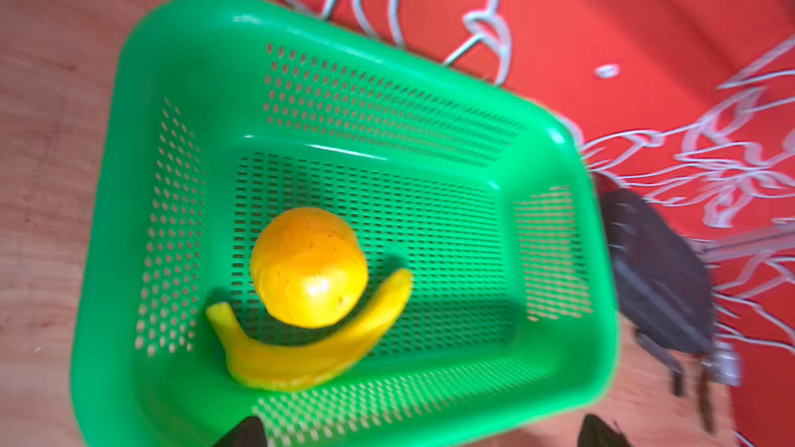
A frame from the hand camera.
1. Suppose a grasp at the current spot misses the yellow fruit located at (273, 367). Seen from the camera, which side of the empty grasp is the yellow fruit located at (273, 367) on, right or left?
Left
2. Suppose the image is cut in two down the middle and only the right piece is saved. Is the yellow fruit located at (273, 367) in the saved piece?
No
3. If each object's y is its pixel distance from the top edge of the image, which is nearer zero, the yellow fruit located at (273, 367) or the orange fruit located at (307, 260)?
The orange fruit
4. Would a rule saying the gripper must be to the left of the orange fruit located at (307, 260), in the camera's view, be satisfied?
No
